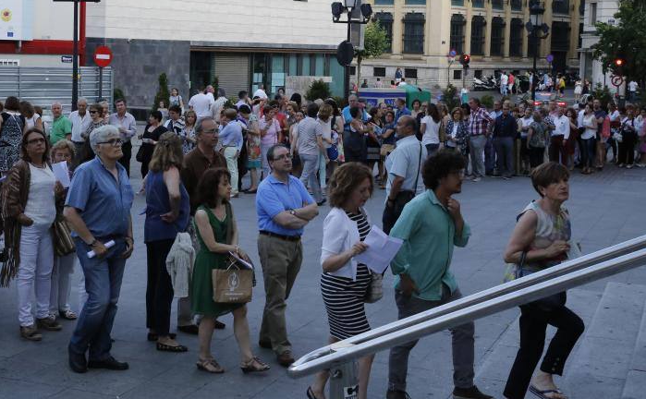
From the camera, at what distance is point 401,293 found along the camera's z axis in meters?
6.64

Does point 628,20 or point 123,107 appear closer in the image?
point 123,107

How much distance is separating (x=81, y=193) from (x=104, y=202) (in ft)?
0.67

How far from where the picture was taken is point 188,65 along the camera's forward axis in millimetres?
41917

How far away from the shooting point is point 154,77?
4060cm

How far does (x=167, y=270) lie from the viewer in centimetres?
787

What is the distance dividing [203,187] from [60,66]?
96.8 ft

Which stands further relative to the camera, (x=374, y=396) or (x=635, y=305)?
(x=635, y=305)

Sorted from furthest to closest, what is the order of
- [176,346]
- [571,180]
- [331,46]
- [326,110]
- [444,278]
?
[331,46] > [571,180] > [326,110] > [176,346] > [444,278]

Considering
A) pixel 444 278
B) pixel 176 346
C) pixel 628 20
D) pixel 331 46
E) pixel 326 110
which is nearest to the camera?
pixel 444 278

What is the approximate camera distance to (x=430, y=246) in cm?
655

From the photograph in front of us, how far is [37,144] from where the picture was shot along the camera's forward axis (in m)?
8.30

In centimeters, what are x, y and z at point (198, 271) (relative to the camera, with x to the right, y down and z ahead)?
(-93, 53, 744)

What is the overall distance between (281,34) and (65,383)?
40.2m

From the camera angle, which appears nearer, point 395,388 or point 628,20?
point 395,388

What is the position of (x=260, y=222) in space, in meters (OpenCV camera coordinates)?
(-0.49, 0.18, 7.79)

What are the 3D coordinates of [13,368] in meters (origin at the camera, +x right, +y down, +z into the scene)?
(-2.34, 1.28, 7.61)

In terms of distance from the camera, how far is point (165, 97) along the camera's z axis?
35.8 metres

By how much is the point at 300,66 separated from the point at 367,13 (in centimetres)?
2111

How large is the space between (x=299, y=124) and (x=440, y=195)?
10835 mm

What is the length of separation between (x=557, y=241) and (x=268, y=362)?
105 inches

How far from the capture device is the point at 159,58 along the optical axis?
40649 millimetres

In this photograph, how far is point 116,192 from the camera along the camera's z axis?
7.66 metres
